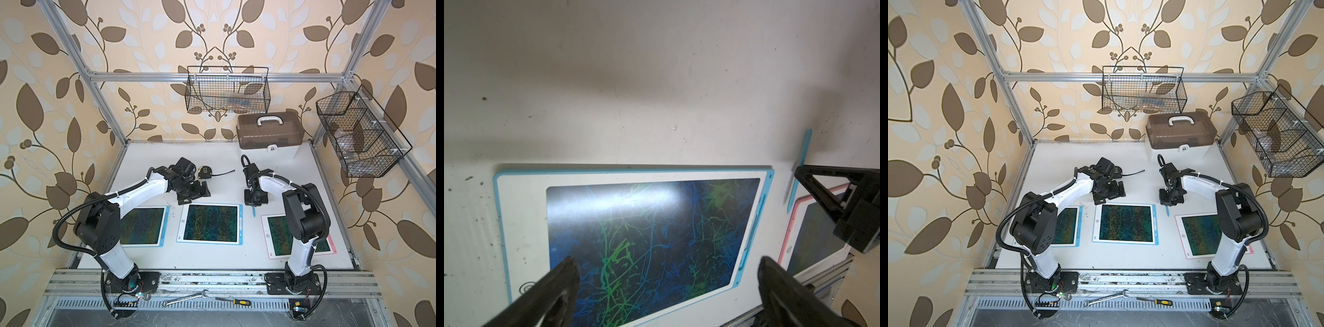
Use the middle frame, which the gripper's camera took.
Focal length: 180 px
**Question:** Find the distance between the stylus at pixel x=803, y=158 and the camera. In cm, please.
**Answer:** 26.7

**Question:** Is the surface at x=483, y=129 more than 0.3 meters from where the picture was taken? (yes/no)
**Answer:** no

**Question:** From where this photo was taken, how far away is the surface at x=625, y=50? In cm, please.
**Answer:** 13.5

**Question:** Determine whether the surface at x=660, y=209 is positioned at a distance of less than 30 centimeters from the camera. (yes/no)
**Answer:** yes

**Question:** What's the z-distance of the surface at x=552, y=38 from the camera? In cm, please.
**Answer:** 11.8

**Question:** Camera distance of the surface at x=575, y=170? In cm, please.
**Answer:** 14.6

